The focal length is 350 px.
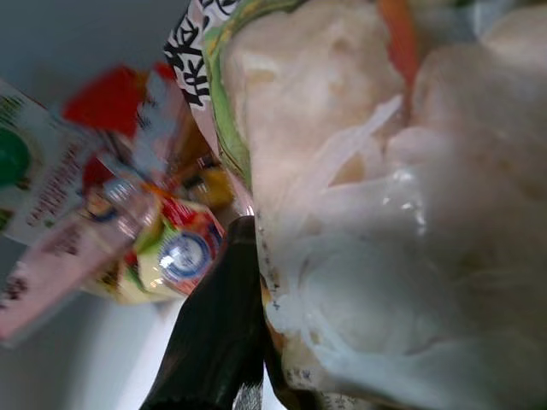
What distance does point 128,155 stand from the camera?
0.503ft

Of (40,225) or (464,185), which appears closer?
(464,185)

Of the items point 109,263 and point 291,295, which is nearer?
point 291,295

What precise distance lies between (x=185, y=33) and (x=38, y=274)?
4.74 inches

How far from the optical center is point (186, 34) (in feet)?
0.298

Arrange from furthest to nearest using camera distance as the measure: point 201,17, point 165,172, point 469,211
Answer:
point 165,172
point 201,17
point 469,211

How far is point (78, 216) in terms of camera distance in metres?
0.148

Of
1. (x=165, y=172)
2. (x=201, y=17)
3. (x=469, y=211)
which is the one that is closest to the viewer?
(x=469, y=211)

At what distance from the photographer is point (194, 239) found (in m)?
0.150

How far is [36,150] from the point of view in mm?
159

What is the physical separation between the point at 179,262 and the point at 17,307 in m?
0.071

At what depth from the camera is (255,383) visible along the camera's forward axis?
0.062 meters

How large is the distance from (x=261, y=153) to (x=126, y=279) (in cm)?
12.1

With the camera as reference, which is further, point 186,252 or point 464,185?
point 186,252

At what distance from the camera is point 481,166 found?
0.179 ft

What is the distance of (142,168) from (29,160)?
5.6 centimetres

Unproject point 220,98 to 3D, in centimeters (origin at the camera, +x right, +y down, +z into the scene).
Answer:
(-1.2, -2.2, 7.6)

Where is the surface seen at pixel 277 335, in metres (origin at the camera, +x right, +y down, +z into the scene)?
(0.001, 0.024, 0.060)

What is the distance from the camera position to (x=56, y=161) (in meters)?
0.161

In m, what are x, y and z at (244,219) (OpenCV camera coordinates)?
(-0.007, 0.005, 0.081)

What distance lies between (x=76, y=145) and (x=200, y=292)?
0.132 metres

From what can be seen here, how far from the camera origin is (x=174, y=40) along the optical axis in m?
0.093

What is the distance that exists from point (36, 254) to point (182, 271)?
6.1 cm
